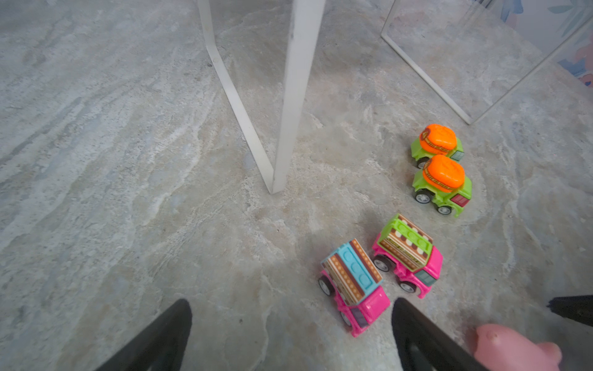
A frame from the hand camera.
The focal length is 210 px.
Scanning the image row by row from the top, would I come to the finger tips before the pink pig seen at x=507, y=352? Yes.
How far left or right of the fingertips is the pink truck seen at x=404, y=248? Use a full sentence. The off-center distance of the pink truck seen at x=404, y=248 from the gripper centerline is 0.077 meters right.
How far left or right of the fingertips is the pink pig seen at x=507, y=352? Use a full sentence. The off-center distance of the pink pig seen at x=507, y=352 from the gripper centerline is 0.139 meters right.
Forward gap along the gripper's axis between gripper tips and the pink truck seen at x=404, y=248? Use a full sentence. The along-axis distance from the fingertips to the pink truck seen at x=404, y=248 works out to 0.045 meters.
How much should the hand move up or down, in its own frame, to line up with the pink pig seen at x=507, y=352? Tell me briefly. It's 0.058 meters down.
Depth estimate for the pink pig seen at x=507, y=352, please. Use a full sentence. The camera depth at the pink pig seen at x=507, y=352 is 0.132 meters.
